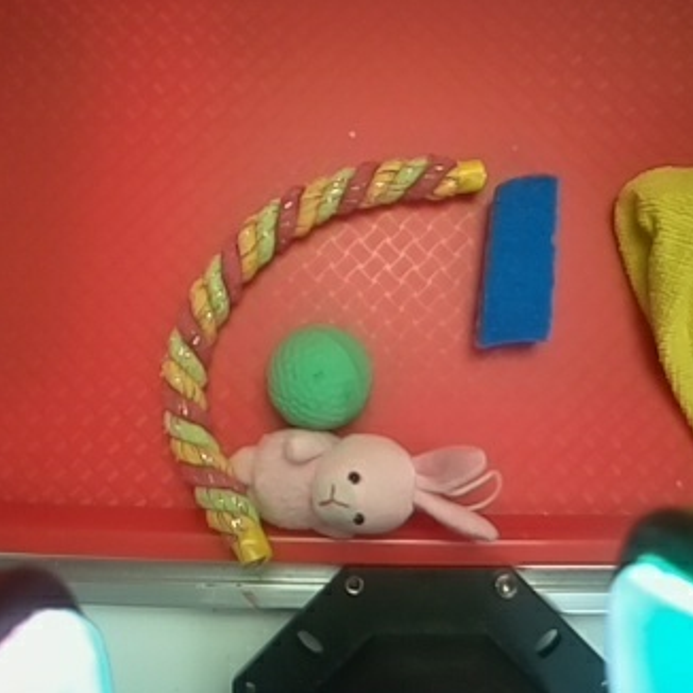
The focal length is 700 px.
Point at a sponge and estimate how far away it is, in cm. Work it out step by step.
Pixel: (519, 245)
Edges: (512, 342), (528, 177)
Apparent span = sqrt((528 - 512)^2 + (342 - 177)^2) = 166 px
Physical span ≈ 6.8 cm
Distance from the camera = focal length * physical span / apparent span = 700 * 6.8 / 166 = 28.7 cm
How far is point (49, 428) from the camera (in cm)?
28.9
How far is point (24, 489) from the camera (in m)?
0.287
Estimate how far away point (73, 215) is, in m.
0.296
